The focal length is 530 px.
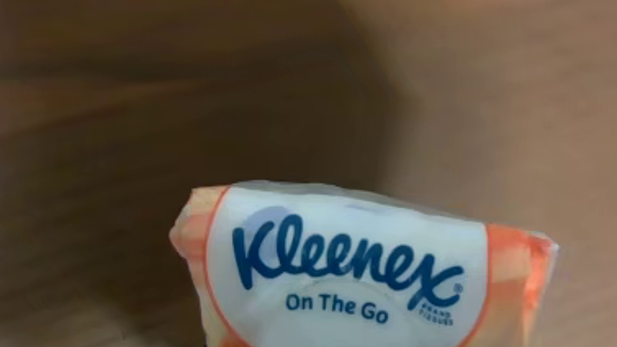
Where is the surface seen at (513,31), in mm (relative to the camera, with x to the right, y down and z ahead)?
(50, -34, 127)

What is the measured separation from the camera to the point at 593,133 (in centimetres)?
13.2

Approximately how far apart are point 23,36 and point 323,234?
79 mm

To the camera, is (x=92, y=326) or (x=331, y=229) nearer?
(x=331, y=229)

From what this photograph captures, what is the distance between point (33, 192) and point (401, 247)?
3.19 inches

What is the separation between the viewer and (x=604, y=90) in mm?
132

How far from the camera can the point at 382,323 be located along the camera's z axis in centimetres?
6.7

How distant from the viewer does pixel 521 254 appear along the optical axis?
2.78 inches

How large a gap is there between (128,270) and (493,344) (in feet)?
0.26

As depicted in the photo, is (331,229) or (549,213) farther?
(549,213)

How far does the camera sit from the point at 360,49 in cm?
12.1

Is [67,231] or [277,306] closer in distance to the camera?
[277,306]

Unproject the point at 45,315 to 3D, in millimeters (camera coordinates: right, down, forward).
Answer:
(-55, 30, 114)

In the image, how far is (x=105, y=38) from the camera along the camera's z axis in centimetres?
11.2

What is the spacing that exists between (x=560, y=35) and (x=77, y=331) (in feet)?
0.43

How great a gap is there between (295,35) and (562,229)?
3.26 inches

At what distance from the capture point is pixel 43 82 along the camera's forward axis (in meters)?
0.11

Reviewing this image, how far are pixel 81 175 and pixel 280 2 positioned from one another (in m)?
0.06

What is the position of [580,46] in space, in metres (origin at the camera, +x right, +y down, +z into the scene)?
(0.068, -0.032, 0.130)

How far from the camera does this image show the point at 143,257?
11.6 centimetres

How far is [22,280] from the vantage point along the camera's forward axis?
0.369 feet
